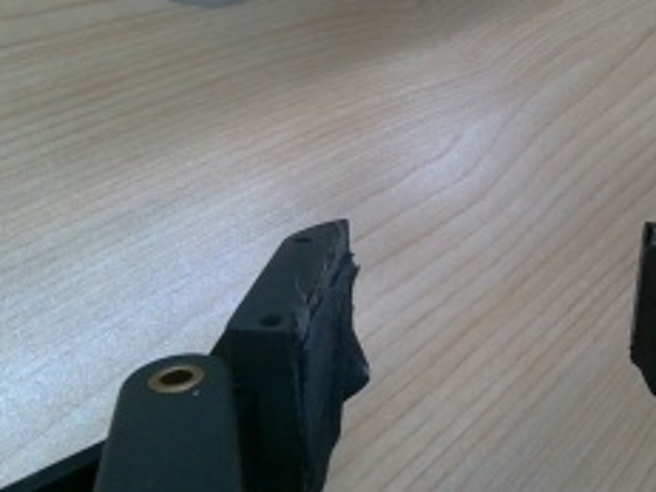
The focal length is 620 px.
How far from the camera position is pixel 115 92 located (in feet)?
0.58

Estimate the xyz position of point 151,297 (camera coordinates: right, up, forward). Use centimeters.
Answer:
(-4.2, -1.2, 15.9)

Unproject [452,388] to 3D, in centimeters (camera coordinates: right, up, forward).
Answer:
(3.5, -3.9, 16.7)

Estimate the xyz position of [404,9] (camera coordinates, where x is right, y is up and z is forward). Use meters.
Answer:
(0.028, 0.083, 0.218)

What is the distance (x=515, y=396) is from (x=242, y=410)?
11.6 cm

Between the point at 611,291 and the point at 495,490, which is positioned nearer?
the point at 495,490

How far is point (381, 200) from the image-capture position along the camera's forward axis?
0.607 ft

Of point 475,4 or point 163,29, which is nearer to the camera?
point 163,29

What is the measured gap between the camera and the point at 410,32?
0.702ft

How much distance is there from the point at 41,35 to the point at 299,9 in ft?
0.24

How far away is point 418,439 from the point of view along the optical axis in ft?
0.52

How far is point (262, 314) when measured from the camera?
7.8 cm

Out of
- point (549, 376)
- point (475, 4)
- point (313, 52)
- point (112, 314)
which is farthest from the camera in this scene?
point (475, 4)

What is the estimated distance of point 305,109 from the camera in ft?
0.63

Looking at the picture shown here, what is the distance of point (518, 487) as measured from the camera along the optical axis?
0.16 m

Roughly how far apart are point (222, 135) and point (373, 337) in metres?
0.07

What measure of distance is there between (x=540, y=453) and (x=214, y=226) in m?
0.11

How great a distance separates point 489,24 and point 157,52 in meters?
0.12

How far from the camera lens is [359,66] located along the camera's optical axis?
0.665 ft

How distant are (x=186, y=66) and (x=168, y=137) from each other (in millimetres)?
24

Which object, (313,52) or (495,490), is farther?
(313,52)

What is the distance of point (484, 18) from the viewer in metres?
0.23

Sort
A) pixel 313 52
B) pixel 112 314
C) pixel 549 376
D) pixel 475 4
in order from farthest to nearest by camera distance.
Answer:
pixel 475 4 > pixel 313 52 > pixel 549 376 > pixel 112 314
